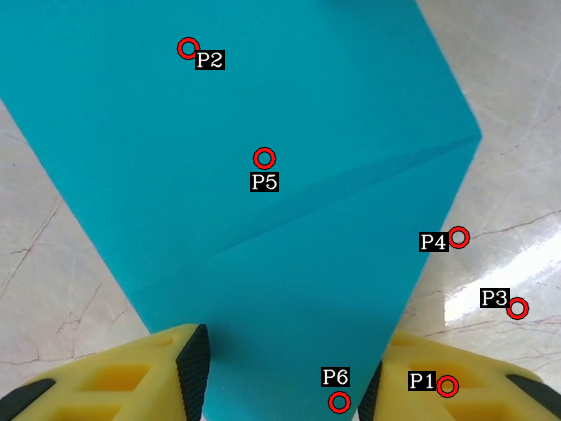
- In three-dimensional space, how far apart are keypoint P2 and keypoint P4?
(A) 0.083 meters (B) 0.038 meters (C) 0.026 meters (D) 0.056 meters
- A
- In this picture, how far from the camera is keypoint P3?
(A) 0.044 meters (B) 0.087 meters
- B
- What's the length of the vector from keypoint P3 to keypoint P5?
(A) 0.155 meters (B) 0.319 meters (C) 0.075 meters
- C
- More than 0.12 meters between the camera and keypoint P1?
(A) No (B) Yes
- A
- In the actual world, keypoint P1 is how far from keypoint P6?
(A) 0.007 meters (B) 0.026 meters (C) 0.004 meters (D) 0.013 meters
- B
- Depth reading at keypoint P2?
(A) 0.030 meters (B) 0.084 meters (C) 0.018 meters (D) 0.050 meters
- B
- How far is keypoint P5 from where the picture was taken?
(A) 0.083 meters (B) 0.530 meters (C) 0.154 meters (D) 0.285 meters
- A
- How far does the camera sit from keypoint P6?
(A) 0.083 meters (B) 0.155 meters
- A
